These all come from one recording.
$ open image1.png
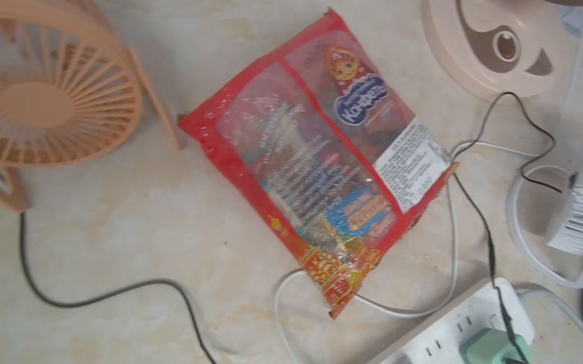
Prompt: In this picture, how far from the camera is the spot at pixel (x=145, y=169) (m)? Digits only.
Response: 0.309

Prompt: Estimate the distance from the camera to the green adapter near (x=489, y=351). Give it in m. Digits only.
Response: 0.237

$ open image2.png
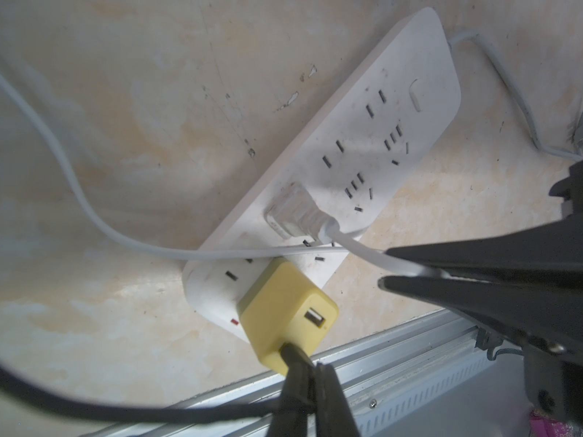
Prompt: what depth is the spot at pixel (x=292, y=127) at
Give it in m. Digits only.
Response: 0.156

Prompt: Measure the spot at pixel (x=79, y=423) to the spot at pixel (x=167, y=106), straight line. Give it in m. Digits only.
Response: 0.172

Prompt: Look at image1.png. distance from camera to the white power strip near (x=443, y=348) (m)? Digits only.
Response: 0.267

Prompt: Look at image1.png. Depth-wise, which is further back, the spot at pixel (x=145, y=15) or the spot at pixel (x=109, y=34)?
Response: spot at pixel (x=145, y=15)

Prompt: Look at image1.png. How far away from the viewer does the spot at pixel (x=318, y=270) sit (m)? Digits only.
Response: 0.270

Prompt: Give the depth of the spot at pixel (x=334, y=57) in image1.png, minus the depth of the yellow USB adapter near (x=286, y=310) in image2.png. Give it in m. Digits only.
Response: 0.190

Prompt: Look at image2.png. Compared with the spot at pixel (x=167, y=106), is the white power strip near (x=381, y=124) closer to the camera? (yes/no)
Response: no

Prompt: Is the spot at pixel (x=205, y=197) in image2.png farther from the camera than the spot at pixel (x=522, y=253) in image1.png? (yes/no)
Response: no

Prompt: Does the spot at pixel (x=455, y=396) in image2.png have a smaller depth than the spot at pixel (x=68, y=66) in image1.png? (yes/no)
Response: no

